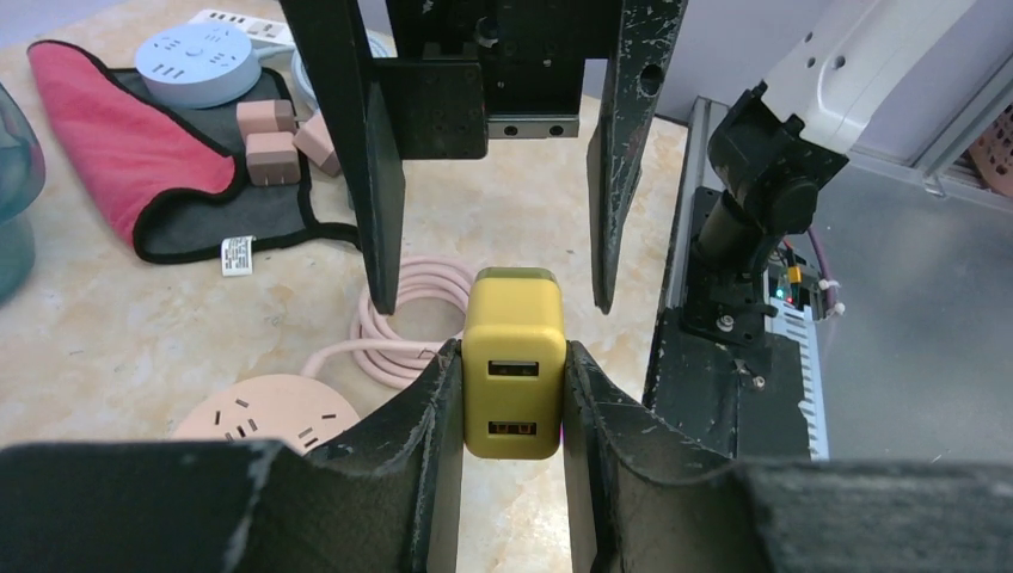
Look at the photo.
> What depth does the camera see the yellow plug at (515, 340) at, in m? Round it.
Around 0.12 m.
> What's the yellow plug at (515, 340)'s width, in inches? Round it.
Around 1 in.
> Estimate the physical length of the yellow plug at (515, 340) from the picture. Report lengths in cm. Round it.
Around 5 cm.
